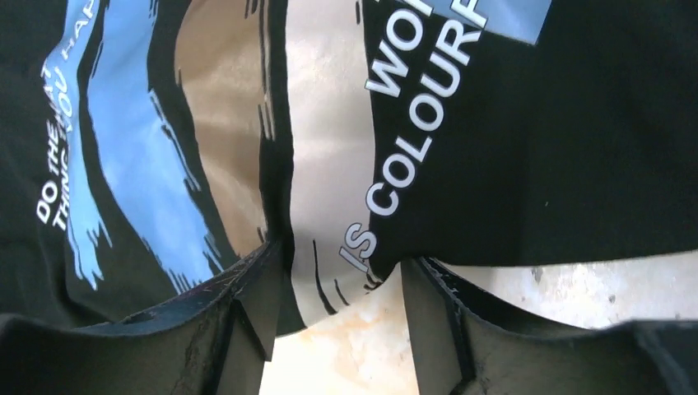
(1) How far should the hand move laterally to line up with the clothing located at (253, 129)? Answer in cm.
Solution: About 3.2 cm to the left.
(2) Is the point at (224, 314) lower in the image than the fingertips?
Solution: Yes.
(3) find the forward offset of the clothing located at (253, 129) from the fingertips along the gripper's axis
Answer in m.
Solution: Approx. 0.027 m.
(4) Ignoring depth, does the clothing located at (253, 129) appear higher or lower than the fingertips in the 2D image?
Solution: In the 2D image, the clothing located at (253, 129) appears higher than the fingertips.
